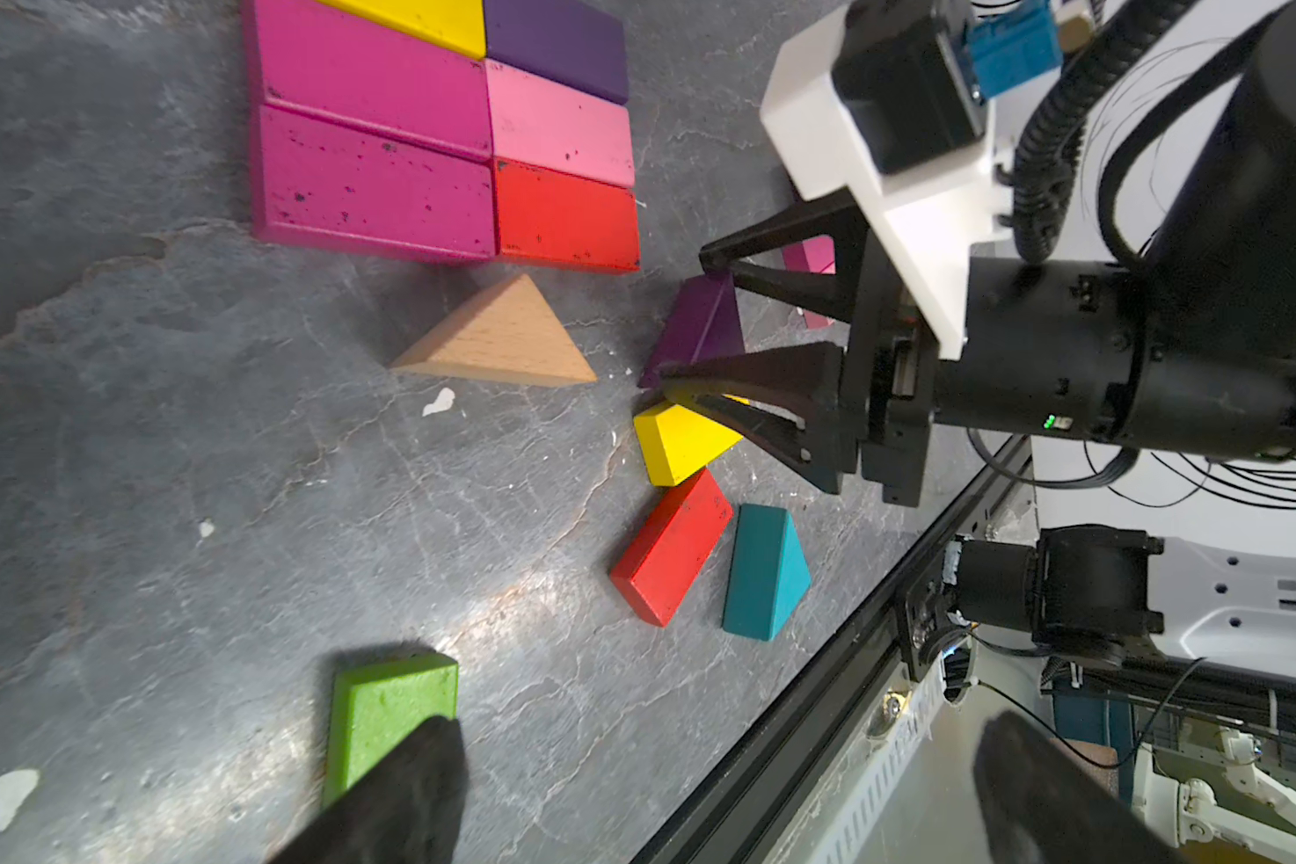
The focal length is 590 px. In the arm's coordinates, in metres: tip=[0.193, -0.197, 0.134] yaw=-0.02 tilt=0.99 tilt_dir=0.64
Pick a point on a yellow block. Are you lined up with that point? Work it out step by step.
Yellow block: pixel (678, 441)
Going straight down, the gripper lands at: (393, 607)
Error right in the image ≈ 0.105 m
Error up in the image ≈ 0.047 m
Image right, in the arm's axes = (cos(yaw), sin(yaw)) = (cos(-0.02), sin(-0.02)) = (1.000, -0.020)
Image up, in the arm's axes = (-sin(yaw), cos(yaw)) = (0.020, 1.000)
Move = error right * image right + error up * image up = 0.105 * (1.000, -0.020) + 0.047 * (0.020, 1.000) = (0.106, 0.045) m
Goal = tip + move = (0.193, -0.197) + (0.106, 0.045) = (0.299, -0.152) m
Length of the move = sqrt(0.106^2 + 0.045^2) = 0.115 m
Lined up (within 0.02 m)? 0.115 >= 0.02, so no
